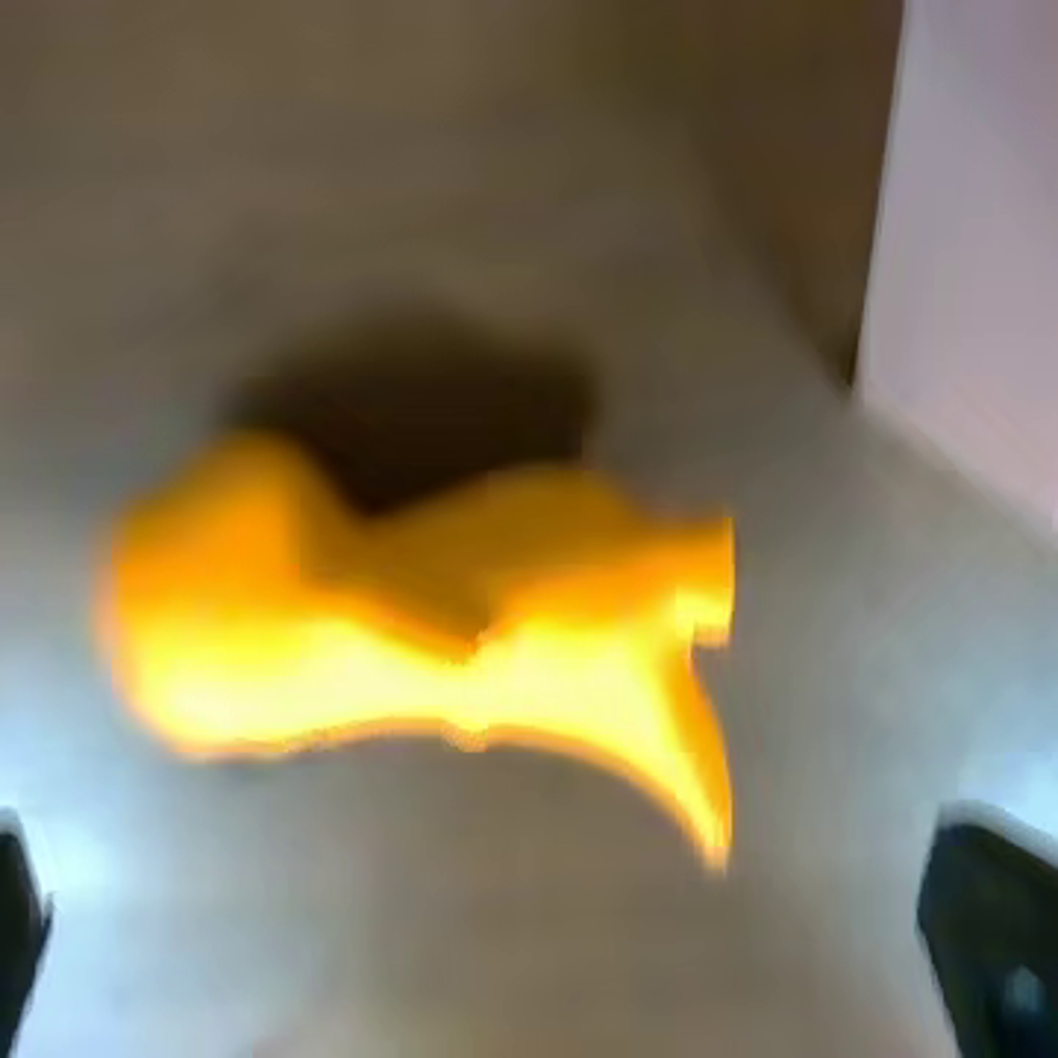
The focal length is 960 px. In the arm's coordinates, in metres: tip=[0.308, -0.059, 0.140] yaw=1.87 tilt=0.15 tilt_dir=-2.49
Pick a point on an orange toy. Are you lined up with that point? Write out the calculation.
Orange toy: at (483, 618)
Going straight down, the gripper lands at: (516, 539)
Error right in the image ≈ -0.006 m
Error up in the image ≈ -0.013 m
Image right, in the arm's axes = (cos(yaw), sin(yaw)) = (cos(1.87), sin(1.87)) = (-0.295, 0.956)
Image up, in the arm's axes = (-sin(yaw), cos(yaw)) = (-0.956, -0.295)
Move = error right × image right + error up × image up = -0.006 × (-0.295, 0.956) + (-0.013) × (-0.956, -0.295) = (0.014, -0.002) m
Goal = tip + move = (0.308, -0.059) + (0.014, -0.002) = (0.322, -0.061) m
Distance to move = √(0.014² + (-0.002)²) = 0.014 m
Lined up (within 0.02 m)? 0.014 < 0.02, so yes
